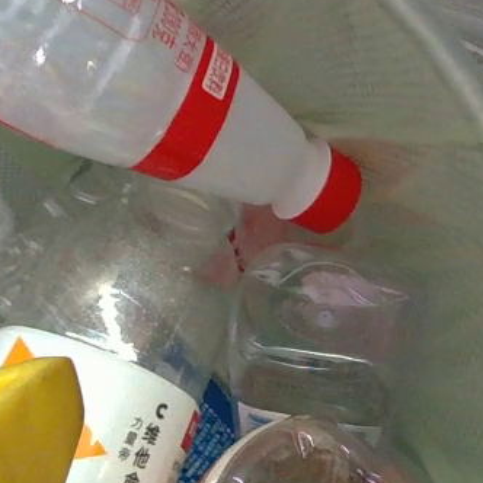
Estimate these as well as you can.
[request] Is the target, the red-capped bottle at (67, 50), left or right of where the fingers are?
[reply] Left.
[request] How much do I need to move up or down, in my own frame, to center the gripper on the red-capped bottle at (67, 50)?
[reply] 3.9 cm up.
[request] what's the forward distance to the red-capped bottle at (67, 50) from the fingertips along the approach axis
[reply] 6.5 cm.
